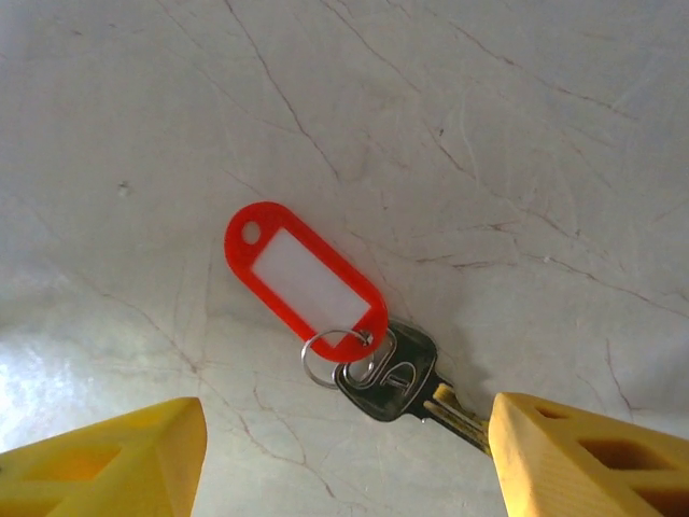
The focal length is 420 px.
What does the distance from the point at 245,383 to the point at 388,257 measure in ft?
0.173

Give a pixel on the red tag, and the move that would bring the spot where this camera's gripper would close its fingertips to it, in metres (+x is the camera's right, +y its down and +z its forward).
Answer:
[307,282], offset (-0.010, -0.029, 0.014)

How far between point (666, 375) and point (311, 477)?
88 millimetres

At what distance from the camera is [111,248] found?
122mm

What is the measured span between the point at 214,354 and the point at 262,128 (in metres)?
0.062

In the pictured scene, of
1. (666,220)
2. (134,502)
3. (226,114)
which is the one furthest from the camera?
(226,114)

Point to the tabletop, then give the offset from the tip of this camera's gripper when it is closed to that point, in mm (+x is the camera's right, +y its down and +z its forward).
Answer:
(517, 162), offset (37, -57, 0)

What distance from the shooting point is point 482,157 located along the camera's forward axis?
0.308 feet

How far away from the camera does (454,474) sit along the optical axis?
104 mm

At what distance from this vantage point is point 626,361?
0.092 m

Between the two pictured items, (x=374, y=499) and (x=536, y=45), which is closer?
(x=536, y=45)

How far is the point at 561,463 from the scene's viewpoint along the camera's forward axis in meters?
0.064

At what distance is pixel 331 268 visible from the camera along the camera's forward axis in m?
0.105

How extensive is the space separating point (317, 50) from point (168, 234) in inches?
2.44

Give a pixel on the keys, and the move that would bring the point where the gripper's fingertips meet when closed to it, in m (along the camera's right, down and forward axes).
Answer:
[379, 379], offset (0.008, -0.005, 0.012)

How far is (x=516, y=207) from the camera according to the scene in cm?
9.3

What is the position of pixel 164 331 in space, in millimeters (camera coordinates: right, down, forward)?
(-50, 20, 120)

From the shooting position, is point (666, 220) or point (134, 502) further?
point (666, 220)

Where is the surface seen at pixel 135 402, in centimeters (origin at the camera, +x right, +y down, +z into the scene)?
(-6.1, 4.3, 12.6)

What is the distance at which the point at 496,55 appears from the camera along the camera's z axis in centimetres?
9.1
